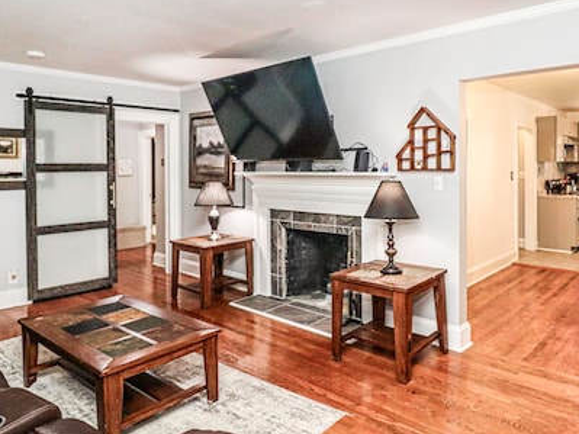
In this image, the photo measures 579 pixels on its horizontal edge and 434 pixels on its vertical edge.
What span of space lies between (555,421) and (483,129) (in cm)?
369

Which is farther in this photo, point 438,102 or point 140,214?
point 140,214

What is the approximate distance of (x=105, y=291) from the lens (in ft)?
17.5

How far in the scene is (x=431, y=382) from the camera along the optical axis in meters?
2.88

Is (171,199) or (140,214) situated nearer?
(171,199)

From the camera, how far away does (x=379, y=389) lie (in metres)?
2.81

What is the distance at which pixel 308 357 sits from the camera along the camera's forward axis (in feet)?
10.9

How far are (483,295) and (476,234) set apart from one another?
0.85 m

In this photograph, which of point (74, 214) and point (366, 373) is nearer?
point (366, 373)

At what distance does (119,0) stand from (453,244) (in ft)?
8.96

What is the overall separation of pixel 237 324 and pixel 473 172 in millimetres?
3123

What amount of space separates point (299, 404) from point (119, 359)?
1.01 m

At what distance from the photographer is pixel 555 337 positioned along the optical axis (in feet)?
11.5

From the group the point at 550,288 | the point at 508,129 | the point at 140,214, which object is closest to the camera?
the point at 550,288

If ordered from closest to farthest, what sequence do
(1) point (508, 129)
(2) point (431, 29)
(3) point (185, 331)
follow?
(3) point (185, 331) → (2) point (431, 29) → (1) point (508, 129)

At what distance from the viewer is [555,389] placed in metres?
2.70

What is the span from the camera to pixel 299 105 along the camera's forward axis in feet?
11.8

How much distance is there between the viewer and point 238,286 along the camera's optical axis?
5225 millimetres

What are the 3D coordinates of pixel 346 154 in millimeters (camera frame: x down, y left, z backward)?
(-553, -506, -3996)

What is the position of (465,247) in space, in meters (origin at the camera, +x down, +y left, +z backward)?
(0.22, -1.31, -3.33)

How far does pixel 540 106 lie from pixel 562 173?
1512 millimetres

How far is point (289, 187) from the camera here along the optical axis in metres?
4.40

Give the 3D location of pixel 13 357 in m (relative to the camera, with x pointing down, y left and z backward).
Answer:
(0.97, 1.90, -3.50)
